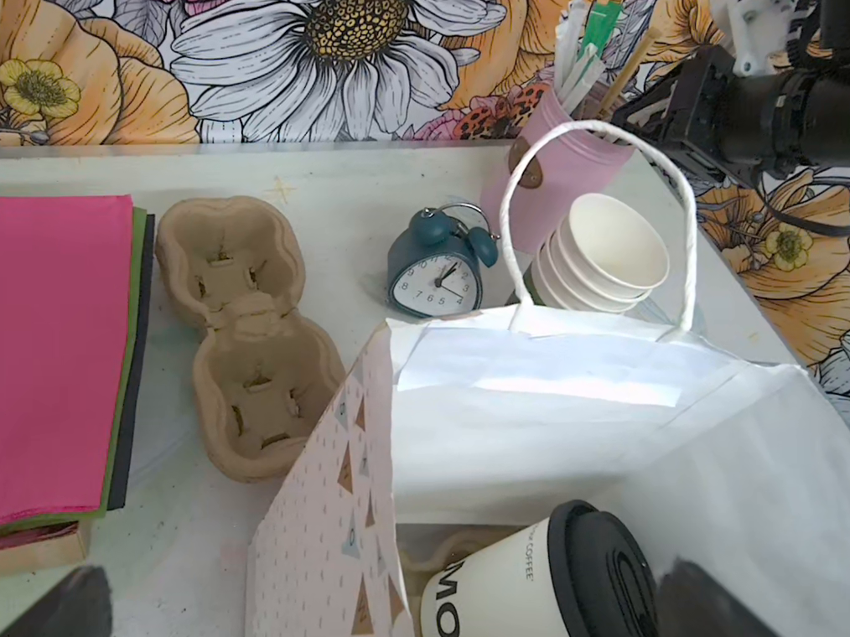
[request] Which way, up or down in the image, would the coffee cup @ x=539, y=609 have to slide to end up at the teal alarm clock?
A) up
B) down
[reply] A)
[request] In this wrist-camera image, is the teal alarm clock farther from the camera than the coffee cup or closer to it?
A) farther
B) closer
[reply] A)
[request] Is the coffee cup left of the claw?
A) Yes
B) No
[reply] B)
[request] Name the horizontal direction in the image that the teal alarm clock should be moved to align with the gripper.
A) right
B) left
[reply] B)
